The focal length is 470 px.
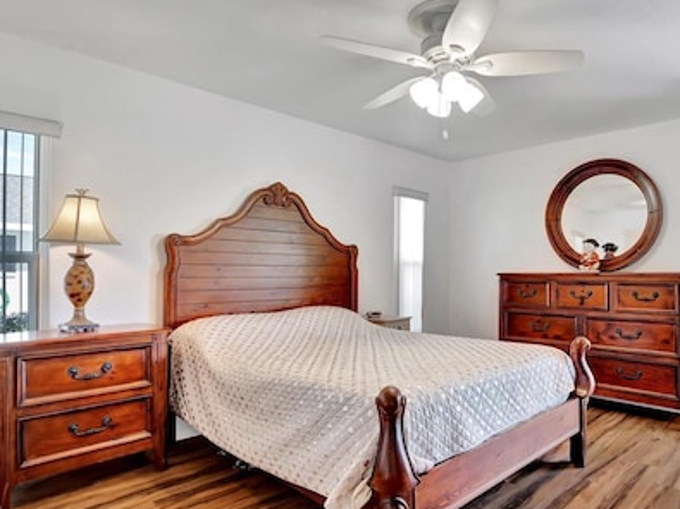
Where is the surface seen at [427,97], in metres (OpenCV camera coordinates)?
(0.44, -0.76, 2.26)

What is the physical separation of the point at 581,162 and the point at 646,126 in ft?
1.96

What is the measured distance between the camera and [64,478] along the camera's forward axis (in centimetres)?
275

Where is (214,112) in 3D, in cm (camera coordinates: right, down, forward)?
(-85, -100, 355)

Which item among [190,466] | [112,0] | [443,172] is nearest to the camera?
[112,0]

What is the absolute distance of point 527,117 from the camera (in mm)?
3551

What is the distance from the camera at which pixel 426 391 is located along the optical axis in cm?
177

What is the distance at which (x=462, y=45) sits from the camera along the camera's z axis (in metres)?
1.91

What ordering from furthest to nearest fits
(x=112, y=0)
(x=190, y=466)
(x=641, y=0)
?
(x=190, y=466)
(x=112, y=0)
(x=641, y=0)

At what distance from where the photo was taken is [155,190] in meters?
3.30

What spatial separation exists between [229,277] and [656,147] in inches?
139

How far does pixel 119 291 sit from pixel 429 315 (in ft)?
9.76

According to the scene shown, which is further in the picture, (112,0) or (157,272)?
(157,272)

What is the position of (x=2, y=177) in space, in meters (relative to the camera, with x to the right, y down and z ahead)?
(-1.75, -0.40, 2.85)

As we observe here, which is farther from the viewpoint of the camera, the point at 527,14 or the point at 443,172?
the point at 443,172

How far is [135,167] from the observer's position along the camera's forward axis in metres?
3.24

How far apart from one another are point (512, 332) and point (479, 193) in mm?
1632

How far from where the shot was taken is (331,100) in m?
3.49

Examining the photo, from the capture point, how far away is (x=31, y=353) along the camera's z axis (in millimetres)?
2426

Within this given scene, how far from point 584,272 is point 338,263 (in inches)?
83.6

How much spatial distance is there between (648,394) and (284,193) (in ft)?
10.2

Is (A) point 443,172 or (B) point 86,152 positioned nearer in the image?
(B) point 86,152

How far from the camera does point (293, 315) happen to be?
3397 mm
